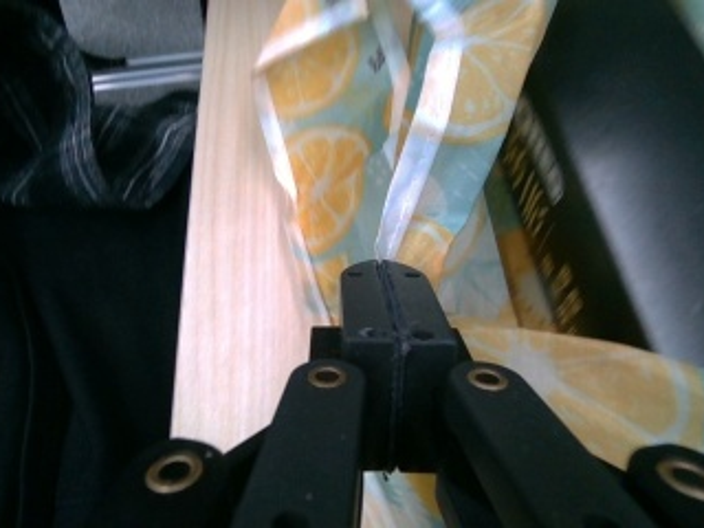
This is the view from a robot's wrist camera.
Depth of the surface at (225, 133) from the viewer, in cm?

20.9 cm

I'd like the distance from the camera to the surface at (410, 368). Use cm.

8.1 cm

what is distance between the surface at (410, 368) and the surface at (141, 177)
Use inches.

8.7 in

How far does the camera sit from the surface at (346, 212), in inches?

6.9 in

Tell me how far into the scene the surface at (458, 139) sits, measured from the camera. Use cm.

13.9 cm

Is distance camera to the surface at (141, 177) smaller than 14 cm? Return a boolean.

false

